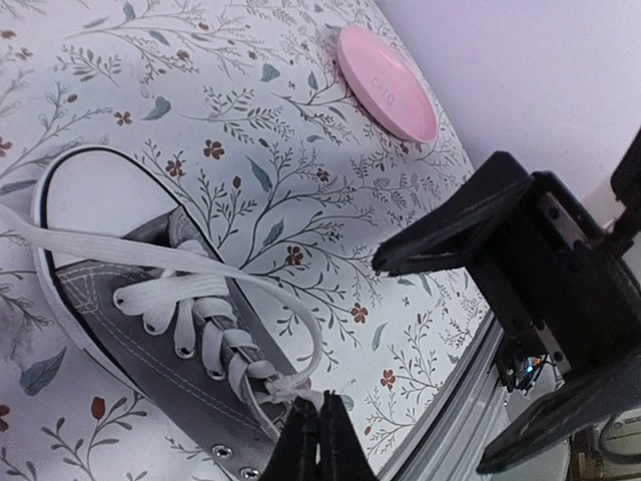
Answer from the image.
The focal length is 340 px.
**Is the distance from the camera to the spot at [114, 277] greater than the distance to the spot at [319, 168]? (Y/N)**
N

**Work out how far the spot at [107, 333] is from the camera's viewpoint. (Unit: m)**
0.116

**Give the 3D distance separating the spot at [202, 119] and the spot at [319, 168]. (Unit: m)**
0.112

**Please give distance of the spot at [114, 277] from the spot at [58, 224]. (Unit: m)**
0.035

